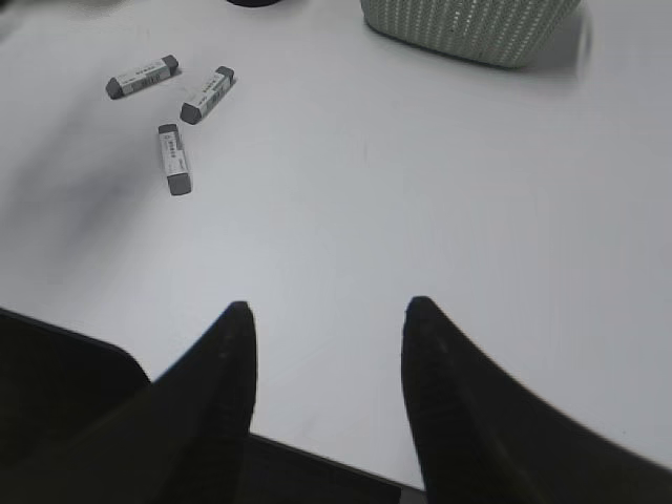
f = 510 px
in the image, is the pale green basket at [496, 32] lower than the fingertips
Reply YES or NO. NO
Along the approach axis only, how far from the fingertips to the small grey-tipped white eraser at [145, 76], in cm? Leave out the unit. 34.6
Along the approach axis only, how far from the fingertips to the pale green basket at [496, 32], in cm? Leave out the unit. 36.4
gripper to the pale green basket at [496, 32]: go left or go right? right
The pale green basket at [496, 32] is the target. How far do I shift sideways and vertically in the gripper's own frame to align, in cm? 14.5 to the right, then 4.7 up
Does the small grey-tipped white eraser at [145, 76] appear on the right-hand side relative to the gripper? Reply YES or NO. NO
